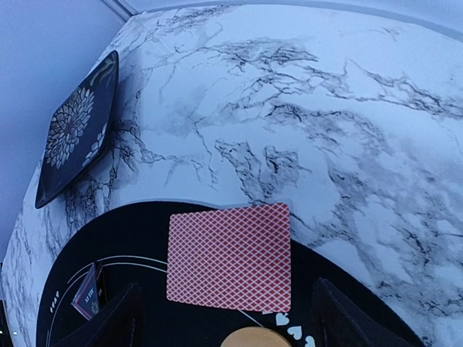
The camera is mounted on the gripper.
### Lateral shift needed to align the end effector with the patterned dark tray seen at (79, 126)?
21.6cm to the left

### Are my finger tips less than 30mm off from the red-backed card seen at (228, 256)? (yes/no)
No

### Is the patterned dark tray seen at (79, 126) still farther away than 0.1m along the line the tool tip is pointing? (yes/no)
Yes

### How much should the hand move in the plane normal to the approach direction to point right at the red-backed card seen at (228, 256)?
0.1cm to the right; 2.4cm down

